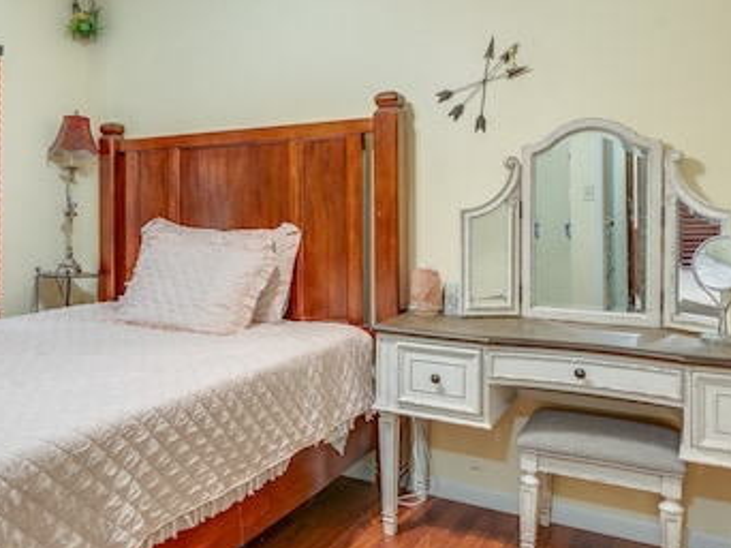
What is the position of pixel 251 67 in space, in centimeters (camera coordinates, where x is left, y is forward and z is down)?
(57, 313, -102)

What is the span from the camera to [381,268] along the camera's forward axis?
278cm

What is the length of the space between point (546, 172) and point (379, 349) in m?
0.92

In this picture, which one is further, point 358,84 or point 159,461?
point 358,84

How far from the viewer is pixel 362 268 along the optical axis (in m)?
2.87

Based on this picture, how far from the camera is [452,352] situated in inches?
93.1

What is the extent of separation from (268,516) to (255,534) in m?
0.08

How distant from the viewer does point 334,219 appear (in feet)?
9.46

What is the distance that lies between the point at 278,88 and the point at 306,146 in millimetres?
384

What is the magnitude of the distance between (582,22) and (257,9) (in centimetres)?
147

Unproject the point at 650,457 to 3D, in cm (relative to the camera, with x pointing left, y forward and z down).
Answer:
(-85, 223, 54)

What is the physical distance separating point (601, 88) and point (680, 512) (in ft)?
4.69

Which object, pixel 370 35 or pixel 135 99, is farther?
pixel 135 99

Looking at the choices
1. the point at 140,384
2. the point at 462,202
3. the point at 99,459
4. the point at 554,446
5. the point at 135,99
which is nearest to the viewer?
the point at 99,459

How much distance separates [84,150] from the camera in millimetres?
3176

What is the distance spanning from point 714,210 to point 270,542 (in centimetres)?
188

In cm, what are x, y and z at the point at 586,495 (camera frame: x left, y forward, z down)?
(-79, 269, 80)

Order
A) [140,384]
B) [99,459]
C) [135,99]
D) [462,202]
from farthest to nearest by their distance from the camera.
[135,99] > [462,202] > [140,384] > [99,459]

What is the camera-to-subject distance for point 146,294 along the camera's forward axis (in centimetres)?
277

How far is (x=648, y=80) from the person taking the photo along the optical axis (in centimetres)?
248

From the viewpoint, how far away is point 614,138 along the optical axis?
2491mm

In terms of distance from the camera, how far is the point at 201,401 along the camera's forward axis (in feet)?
5.86

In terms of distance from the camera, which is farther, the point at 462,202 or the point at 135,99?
the point at 135,99
